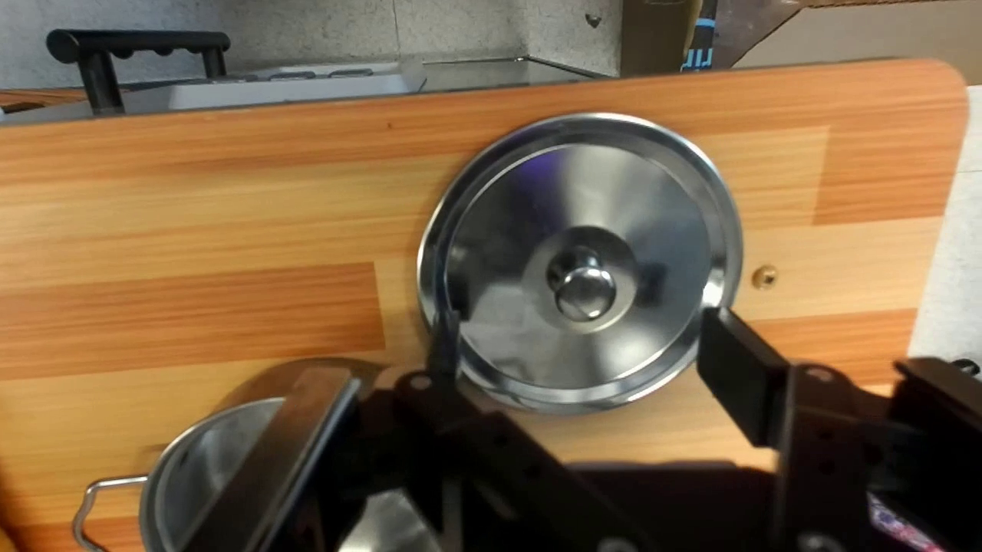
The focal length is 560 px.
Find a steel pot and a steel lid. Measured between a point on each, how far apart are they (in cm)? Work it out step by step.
Steel pot: at (203, 449), depth ≈ 16.7 cm
Steel lid: at (581, 222), depth ≈ 16.1 cm
Difference in the image plane ≈ 13.0 cm
Depth difference = 16.7 - 16.1 = 0.6 cm
Distance = sqrt(difference in the image plane^2 + depth difference^2) = sqrt(13.0^2 + 0.6^2) = 13.0 cm
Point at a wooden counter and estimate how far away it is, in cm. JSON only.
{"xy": [192, 215], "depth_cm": 16.1}
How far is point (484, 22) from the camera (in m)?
0.67
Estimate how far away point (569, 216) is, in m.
0.16
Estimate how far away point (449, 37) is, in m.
0.67
